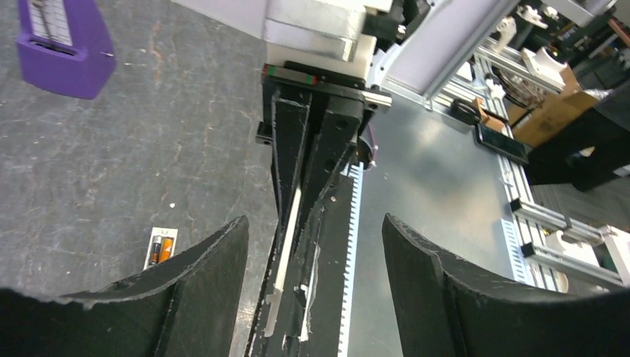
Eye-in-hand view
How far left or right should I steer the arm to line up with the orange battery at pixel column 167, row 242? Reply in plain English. Relative to the jaws, the side-to-side position of the orange battery at pixel column 167, row 242 is 18.8 cm left.
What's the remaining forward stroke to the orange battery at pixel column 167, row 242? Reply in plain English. The axial distance from the jaws to the orange battery at pixel column 167, row 242 is 11.5 cm.
